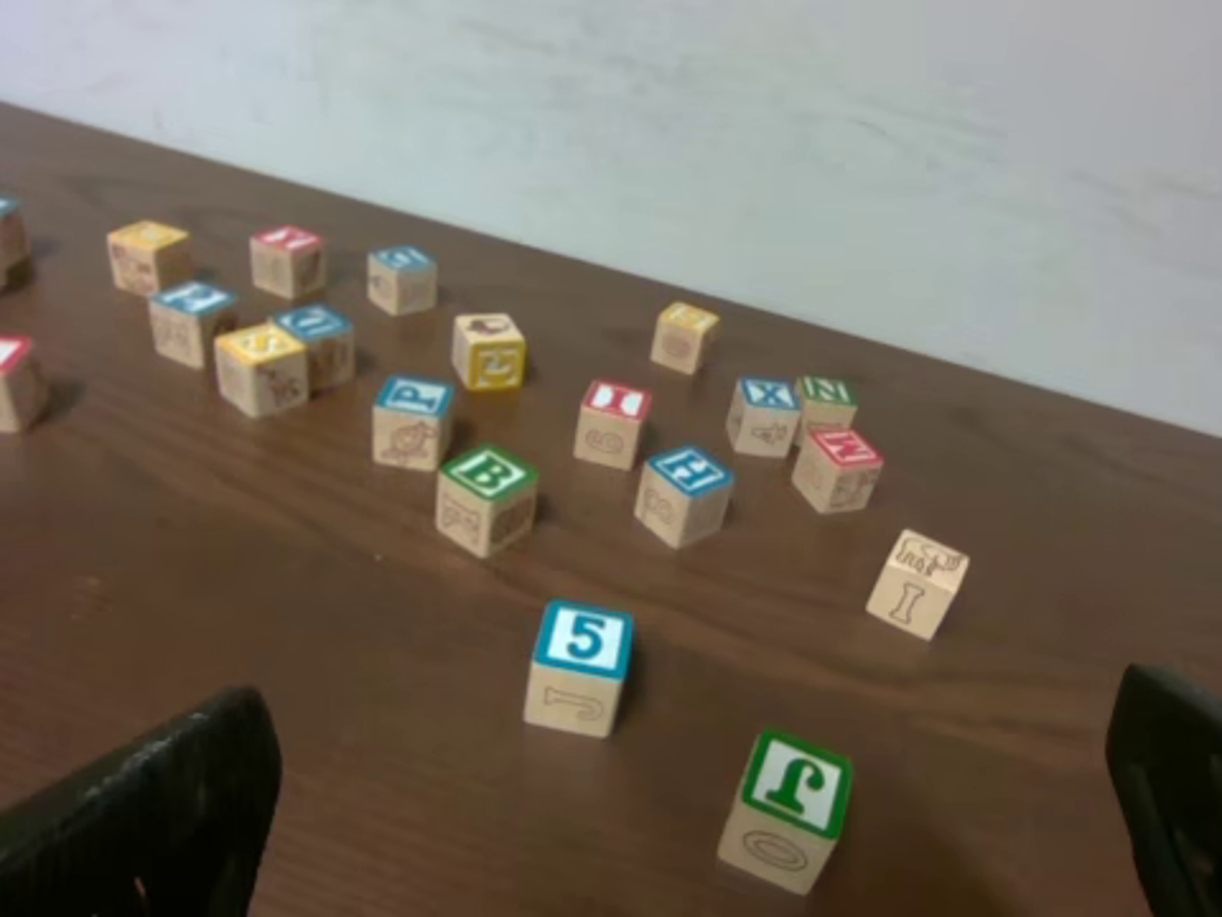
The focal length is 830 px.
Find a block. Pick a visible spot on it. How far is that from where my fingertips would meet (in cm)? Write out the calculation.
Where the fingertips would meet: at (671, 758), depth ≈ 9.5 cm
Block: at (793, 798), depth ≈ 23.9 cm
Forward = object depth − fingertip depth = 23.9 − 9.5 = 14.4 cm
Right of the fingertips ≈ 3.5 cm
Down from the fingertips ≈ 6.5 cm
Total distance = √(forward² + right² + down²) = √(14.4² + 3.5² + 6.5²) = 16.2 cm
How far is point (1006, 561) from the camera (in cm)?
40.8
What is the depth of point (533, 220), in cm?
61.6
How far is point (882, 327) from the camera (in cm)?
59.5
